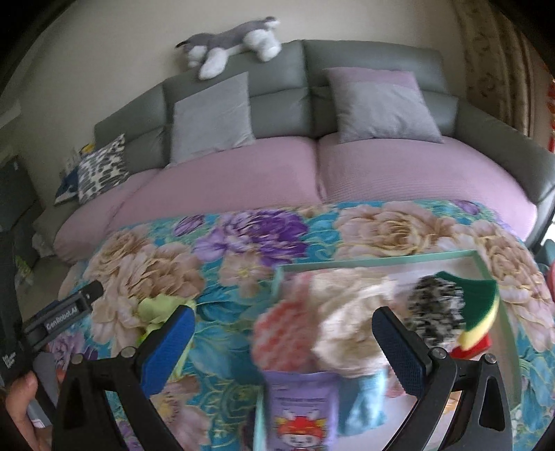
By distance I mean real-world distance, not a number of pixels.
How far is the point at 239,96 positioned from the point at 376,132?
574 mm

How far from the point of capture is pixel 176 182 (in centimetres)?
63.8

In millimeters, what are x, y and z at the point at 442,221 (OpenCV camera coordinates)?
(294, -42, 306)

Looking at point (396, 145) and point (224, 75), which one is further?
point (224, 75)

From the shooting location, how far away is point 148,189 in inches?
26.19

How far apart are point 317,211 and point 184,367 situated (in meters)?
0.333

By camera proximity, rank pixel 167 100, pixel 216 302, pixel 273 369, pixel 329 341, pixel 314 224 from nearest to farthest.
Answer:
pixel 329 341
pixel 273 369
pixel 216 302
pixel 314 224
pixel 167 100

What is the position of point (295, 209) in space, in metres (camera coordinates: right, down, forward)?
(0.026, -0.069, 0.409)

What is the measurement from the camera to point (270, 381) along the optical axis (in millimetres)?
159

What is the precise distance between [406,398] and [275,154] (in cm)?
68.7

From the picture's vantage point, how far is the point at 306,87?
782mm

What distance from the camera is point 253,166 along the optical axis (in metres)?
0.595

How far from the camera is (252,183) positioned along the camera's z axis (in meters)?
0.523

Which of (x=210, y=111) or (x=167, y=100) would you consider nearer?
(x=210, y=111)

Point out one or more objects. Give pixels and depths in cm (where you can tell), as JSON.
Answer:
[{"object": "mint-rimmed tray", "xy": [381, 259], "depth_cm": 24.4}, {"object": "pink-white cloth", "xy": [281, 333], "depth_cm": 20.1}, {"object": "green-yellow sponge", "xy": [478, 312]}, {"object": "black-and-white scrunchie", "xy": [435, 312], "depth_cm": 13.5}, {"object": "purple packet", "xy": [298, 409], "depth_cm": 14.1}, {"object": "cream lace cloth", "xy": [350, 326]}]

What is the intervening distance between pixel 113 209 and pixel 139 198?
182 millimetres

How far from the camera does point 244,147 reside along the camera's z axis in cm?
74.2

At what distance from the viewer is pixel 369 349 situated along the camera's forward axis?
0.133 meters
